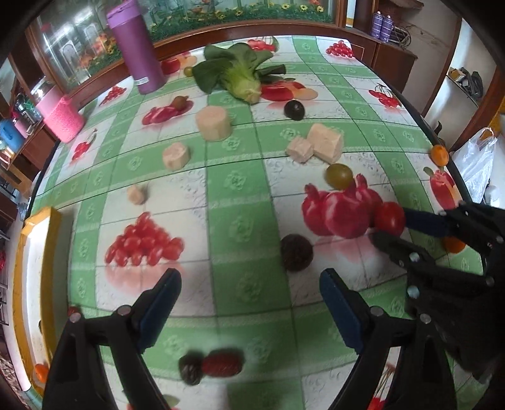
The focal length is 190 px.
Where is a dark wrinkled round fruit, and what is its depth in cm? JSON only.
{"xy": [296, 253], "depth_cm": 13.3}
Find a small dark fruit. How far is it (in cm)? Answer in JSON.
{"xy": [191, 367], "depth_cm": 10.5}
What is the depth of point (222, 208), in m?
0.171
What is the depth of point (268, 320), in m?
0.131
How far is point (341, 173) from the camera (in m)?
0.155
